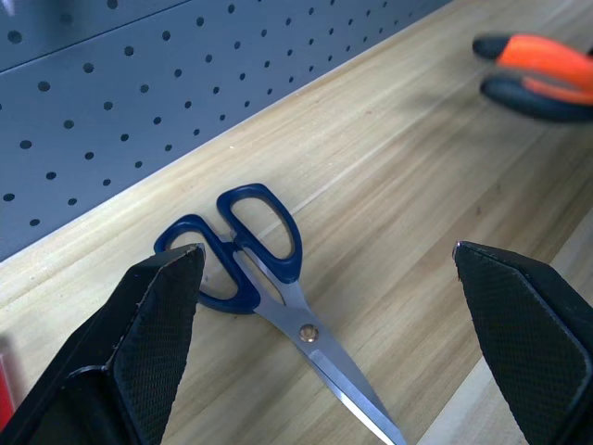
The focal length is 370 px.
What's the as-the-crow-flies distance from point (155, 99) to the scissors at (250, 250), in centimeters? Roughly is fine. 11 centimeters
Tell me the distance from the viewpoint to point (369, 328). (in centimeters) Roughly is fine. 20 centimeters
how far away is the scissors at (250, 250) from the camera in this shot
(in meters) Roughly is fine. 0.22 meters
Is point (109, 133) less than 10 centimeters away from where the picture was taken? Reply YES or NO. NO
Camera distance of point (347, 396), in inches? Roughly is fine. 7 inches
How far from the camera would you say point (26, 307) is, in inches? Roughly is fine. 8 inches
